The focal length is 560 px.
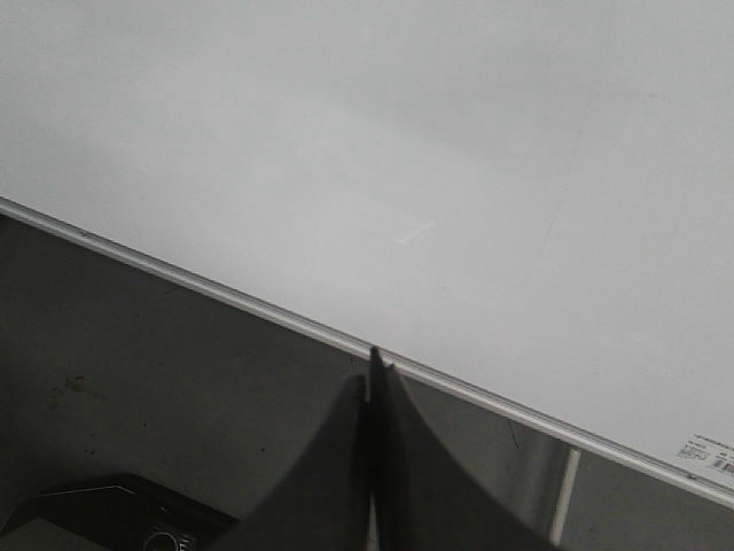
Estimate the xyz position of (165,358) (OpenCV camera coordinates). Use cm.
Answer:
(-36.2, 16.8, 99.5)

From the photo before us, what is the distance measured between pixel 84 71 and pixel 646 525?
0.992 meters

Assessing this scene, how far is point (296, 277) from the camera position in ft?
1.357

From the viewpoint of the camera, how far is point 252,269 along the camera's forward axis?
1.382 feet

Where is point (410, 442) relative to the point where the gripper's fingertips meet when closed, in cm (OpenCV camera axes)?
(0.5, -0.5, -3.2)

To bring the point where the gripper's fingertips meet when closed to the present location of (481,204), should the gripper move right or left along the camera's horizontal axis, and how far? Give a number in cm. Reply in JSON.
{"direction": "right", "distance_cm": 6.8}

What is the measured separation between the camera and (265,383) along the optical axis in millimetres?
983

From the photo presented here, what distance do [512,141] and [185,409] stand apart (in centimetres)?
83.7

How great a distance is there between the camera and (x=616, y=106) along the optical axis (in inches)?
12.01

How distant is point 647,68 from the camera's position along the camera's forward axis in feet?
0.962

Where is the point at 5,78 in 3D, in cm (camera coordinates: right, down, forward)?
(-26.6, -13.4, 41.1)

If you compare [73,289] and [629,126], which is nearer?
[629,126]

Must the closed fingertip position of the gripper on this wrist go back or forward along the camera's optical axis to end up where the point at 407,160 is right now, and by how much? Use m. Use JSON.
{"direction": "forward", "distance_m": 0.233}

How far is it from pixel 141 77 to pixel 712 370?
41.5 cm

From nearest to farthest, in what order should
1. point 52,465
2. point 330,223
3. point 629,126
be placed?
point 629,126, point 330,223, point 52,465

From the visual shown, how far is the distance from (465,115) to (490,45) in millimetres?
40

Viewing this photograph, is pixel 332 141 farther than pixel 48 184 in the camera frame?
No

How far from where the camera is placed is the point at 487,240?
1.174 ft

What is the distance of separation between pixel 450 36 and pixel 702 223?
17.6 cm

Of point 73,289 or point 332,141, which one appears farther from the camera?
point 73,289

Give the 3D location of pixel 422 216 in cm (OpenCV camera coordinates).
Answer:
(3.3, -3.0, 36.4)

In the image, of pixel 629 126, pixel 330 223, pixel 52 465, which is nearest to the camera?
pixel 629 126

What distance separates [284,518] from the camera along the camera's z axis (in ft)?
0.220

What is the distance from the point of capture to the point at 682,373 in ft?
1.185

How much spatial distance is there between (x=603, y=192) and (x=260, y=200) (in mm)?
222

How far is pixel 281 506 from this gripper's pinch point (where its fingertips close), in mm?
49

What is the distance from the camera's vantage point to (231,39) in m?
0.352
